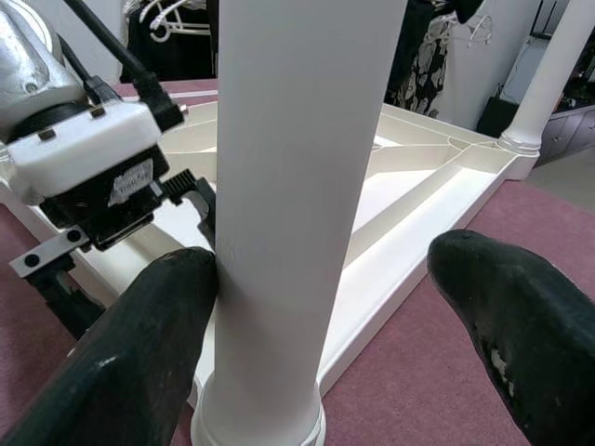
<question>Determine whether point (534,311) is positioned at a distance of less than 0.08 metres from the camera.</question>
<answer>Yes.</answer>
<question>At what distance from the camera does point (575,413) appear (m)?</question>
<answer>Approx. 0.057 metres.</answer>
